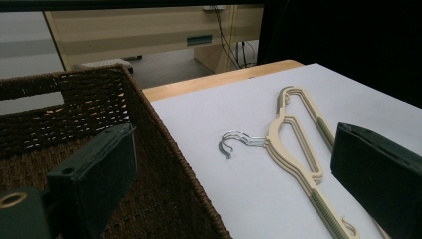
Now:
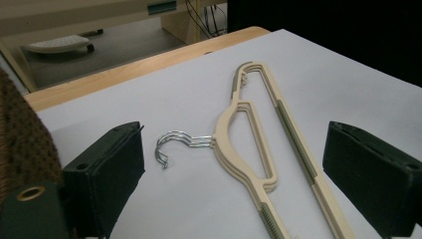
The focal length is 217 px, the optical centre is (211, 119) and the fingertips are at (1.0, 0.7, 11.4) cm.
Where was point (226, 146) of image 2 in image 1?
[278, 146]
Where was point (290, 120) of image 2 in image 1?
[330, 133]
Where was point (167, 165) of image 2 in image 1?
[230, 157]
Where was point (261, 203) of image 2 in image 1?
[311, 190]
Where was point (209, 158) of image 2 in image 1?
[263, 155]
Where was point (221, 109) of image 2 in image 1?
[269, 120]
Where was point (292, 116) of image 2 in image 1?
[331, 129]
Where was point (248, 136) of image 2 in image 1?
[294, 142]
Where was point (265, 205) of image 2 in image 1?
[315, 191]
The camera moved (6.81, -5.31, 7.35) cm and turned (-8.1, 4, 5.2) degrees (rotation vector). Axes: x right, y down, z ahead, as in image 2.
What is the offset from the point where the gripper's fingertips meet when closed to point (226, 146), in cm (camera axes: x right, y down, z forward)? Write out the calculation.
Match in image 1: (278, 146)
Lens distortion: small
Corrected for the turn = (278, 146) rotated by (8.1, -4, -5.2) degrees = (262, 110)
Disparity in x = 262 - 226 = 36 px
Pixels from centre = 262 - 211 = 51 px
Depth = (focal length * move right - pixels from centre * move ahead) / disparity = (217 * 6.81 - 51 * 7.35) / 36 = (1477.77 - 374.85) / 36 = 1102.92 / 36 = 30.6 cm
Right of the camera = (x - centre x) * depth / focal length = (226 - 211) * 30.6 / 217 = 2.1 cm
Down from the camera = (y - centre y) * depth / focal length = (146 - 119) * 30.6 / 217 = 3.8 cm
From the fingertips = (right, down, depth) - fingertips = (2.1, 3.8, 30.6) - (1.0, 0.7, 11.4) = (1.1, 3.1, 19.2) cm
Between the fingers? no
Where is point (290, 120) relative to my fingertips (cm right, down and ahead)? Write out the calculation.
Match in image 1: (330, 133)
Lens distortion: small
Corrected for the turn = (330, 133) rotated by (8.1, -4, -5.2) degrees = (311, 92)
Disparity in y = 92 - 120 = -28 px
Pixels from centre = 92 - 119 = -27 px
Depth = (focal length * move down - pixels from centre * move ahead) / disparity = (217 * (-5.31) - (-27) * 7.35) / (-28) = (-1152.27 - (-198.45)) / (-28) = -953.82 / (-28) = 34.1 cm
Right of the camera = (x - centre x) * depth / focal length = (290 - 211) * 34.1 / 217 = 12.4 cm
Down from the camera = (y - centre y) * depth / focal length = (120 - 119) * 34.1 / 217 = 0.2 cm
From the fingertips = (right, down, depth) - fingertips = (12.4, 0.2, 34.1) - (1.0, 0.7, 11.4) = (11.4, -0.5, 22.7) cm
Between the fingers? no
